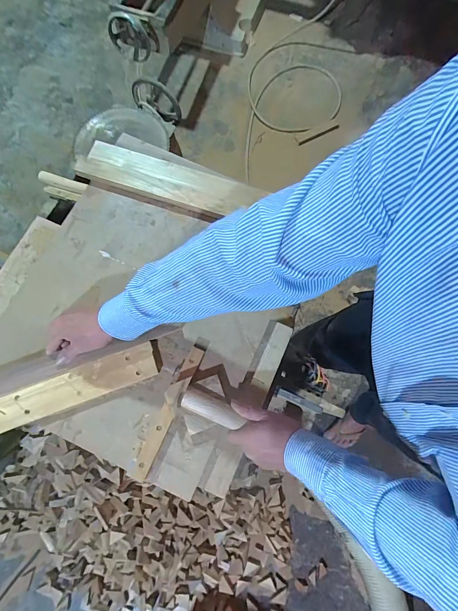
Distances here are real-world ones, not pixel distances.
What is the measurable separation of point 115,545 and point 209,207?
3.864 ft

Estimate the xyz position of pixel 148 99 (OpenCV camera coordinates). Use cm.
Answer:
(-31.5, -80.6, 120.9)

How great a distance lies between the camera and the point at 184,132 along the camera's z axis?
178.9 centimetres

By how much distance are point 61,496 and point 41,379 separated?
63.2 centimetres

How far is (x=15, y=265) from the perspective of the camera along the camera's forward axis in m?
0.659

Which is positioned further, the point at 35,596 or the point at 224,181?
the point at 35,596

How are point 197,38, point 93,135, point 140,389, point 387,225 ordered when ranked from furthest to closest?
1. point 197,38
2. point 93,135
3. point 140,389
4. point 387,225

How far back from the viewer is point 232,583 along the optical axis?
47.47 inches

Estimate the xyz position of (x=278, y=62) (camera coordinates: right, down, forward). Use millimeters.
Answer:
(309, -1511, 1928)

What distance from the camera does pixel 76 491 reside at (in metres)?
0.938

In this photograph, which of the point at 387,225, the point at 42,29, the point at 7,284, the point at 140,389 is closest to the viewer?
the point at 387,225

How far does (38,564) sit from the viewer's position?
1.218 m

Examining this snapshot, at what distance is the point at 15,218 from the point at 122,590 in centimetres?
178.3

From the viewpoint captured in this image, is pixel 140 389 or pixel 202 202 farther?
pixel 202 202

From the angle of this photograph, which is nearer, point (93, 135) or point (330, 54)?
point (93, 135)

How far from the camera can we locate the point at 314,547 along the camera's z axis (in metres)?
1.259

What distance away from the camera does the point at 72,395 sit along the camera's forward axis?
0.560 meters

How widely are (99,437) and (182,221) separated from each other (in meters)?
0.455

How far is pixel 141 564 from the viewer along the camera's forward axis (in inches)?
44.65

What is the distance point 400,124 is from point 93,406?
0.601m

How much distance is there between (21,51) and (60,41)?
0.848 ft

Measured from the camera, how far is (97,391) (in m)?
0.564

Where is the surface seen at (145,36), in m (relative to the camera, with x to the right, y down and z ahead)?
(-0.375, -1.211, 1.392)
